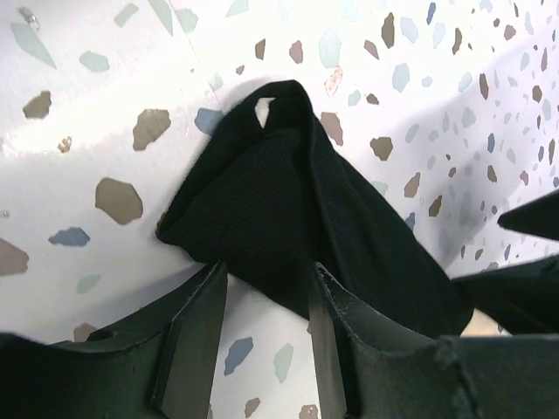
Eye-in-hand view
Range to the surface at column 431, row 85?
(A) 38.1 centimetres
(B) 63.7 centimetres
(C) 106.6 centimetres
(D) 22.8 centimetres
D

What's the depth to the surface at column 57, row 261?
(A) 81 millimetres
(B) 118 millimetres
B

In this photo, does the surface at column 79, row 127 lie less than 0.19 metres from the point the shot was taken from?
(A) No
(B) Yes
B

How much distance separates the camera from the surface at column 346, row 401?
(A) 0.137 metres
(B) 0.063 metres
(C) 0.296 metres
B

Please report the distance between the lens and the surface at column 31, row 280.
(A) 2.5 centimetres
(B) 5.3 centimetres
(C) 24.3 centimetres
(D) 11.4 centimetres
D

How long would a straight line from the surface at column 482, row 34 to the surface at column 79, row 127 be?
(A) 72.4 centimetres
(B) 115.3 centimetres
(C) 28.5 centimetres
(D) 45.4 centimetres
C

